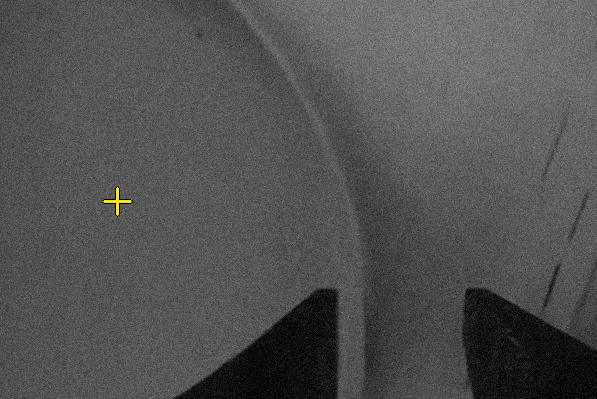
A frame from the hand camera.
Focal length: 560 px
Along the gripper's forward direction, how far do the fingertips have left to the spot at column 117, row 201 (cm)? around 2.6 cm
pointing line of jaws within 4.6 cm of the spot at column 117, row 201 no
